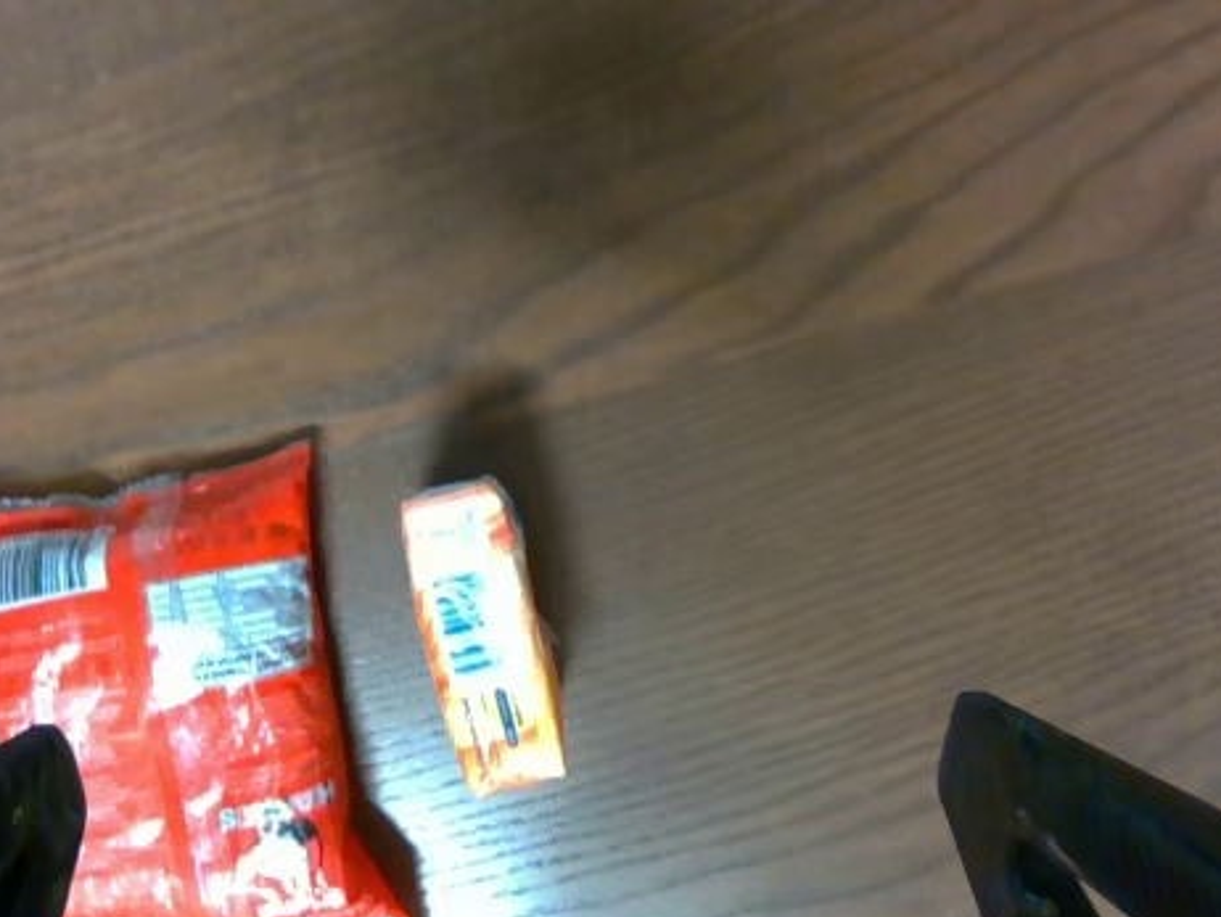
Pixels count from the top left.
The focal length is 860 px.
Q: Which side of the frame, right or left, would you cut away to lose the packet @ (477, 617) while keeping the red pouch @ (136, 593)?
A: right
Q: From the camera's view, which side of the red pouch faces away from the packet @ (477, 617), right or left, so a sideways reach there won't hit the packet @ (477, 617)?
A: left
